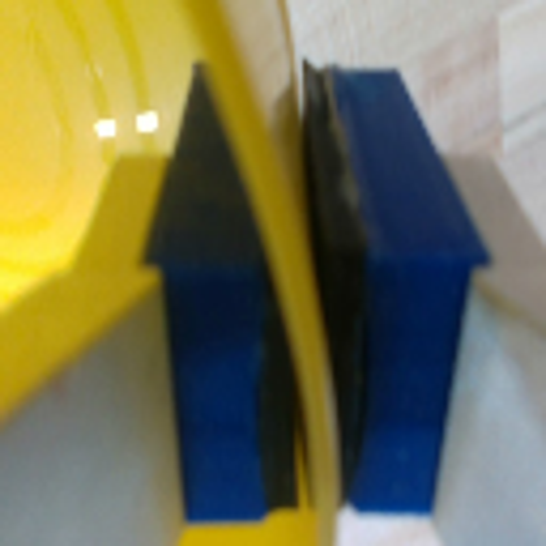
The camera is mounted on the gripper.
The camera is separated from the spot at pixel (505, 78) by 14.9 cm.
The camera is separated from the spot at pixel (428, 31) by 14.2 cm.
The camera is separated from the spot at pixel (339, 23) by 13.8 cm.
